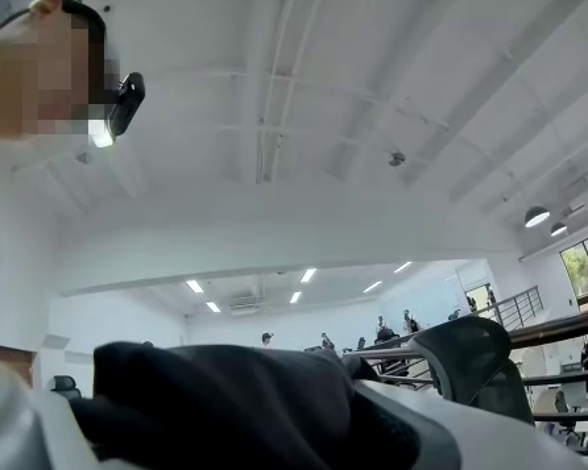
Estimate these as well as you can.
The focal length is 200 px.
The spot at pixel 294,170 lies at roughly 3.00 metres from the camera.
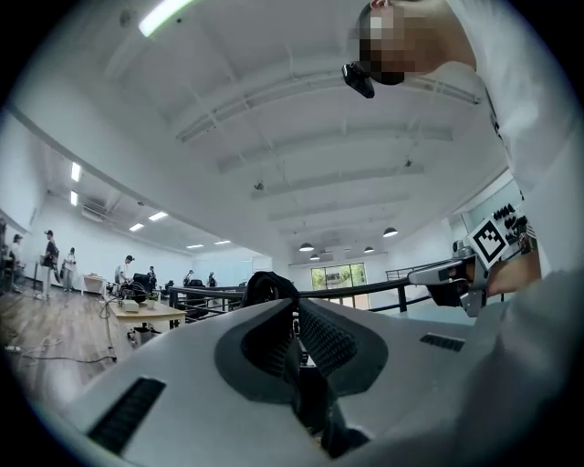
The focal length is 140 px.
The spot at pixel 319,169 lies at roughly 3.26 metres from the camera.
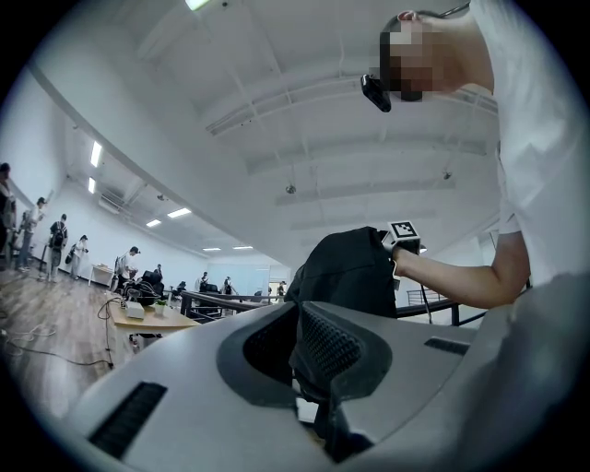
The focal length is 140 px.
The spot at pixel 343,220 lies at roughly 4.79 metres from the camera.
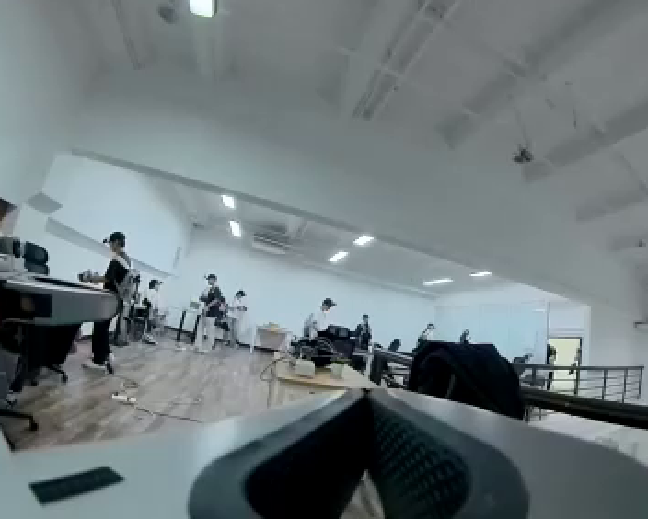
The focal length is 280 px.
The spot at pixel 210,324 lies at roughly 5.79 metres from the camera.
